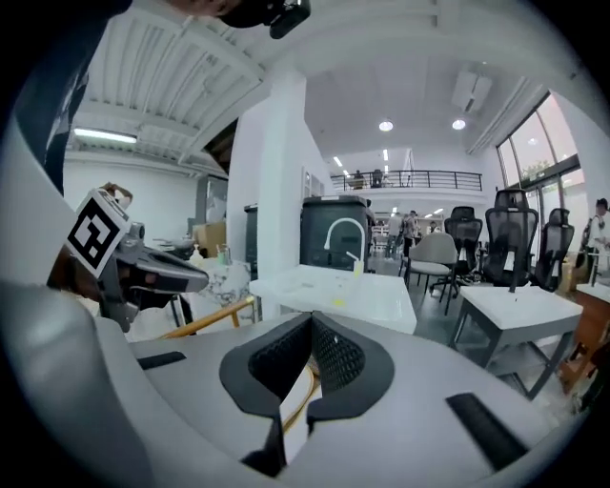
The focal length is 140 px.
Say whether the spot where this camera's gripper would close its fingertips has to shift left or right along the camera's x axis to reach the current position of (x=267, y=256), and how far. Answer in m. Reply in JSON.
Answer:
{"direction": "left", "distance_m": 0.290}

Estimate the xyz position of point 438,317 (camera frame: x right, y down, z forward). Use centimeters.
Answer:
(120.3, 70.2, 101.0)

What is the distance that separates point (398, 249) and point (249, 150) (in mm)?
4889

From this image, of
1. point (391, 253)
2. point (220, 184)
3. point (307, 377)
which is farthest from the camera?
point (391, 253)

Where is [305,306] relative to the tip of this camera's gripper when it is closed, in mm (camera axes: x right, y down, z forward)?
(-18, 177, 398)

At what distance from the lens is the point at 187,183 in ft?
9.308

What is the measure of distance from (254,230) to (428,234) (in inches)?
64.93

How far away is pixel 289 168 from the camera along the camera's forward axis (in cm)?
90.3

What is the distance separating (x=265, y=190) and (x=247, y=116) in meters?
1.493

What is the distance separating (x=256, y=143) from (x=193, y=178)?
9.221 ft

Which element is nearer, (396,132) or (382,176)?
(396,132)

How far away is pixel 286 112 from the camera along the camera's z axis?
2.629 feet

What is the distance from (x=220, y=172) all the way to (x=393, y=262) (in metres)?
5.014

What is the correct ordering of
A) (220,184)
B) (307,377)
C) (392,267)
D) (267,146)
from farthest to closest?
(392,267) → (220,184) → (267,146) → (307,377)

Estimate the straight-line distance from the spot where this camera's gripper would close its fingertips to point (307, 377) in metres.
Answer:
0.336

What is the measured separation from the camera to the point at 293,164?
933 millimetres

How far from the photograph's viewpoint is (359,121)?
3.958 metres

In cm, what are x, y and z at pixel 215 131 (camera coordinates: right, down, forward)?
(-149.3, -175.4, 163.3)

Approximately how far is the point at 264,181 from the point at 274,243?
43.2cm

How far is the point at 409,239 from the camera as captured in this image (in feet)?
12.013

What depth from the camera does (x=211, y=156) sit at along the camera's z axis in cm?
236.0

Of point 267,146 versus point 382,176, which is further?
point 382,176

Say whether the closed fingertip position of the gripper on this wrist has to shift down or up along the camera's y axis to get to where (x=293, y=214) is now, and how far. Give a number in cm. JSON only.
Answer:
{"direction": "up", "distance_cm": 25.8}

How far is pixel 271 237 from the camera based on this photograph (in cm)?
89.9

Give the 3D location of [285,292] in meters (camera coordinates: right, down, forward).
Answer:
(-0.119, 0.213, 0.613)

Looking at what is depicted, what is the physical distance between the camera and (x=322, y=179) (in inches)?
125.96

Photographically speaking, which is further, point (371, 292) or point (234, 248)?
point (234, 248)
